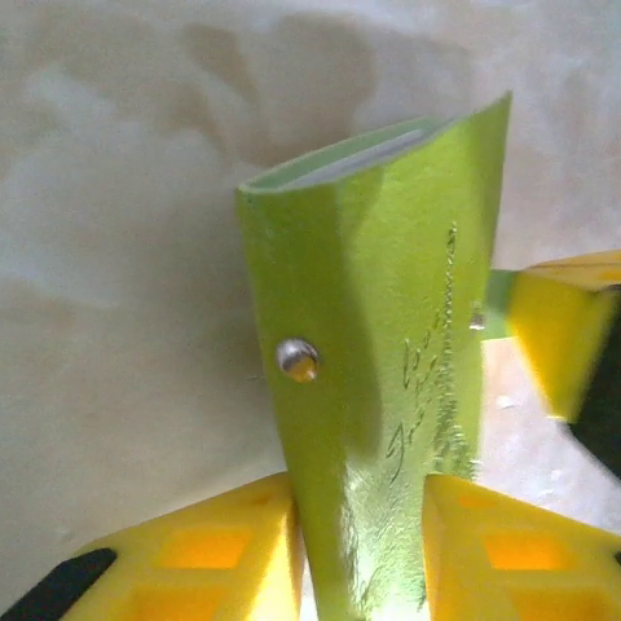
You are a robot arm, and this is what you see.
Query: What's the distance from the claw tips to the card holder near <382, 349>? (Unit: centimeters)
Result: The straight-line distance between the gripper tips and the card holder near <382, 349> is 3.2 cm.
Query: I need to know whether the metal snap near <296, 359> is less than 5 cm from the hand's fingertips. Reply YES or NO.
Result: YES.
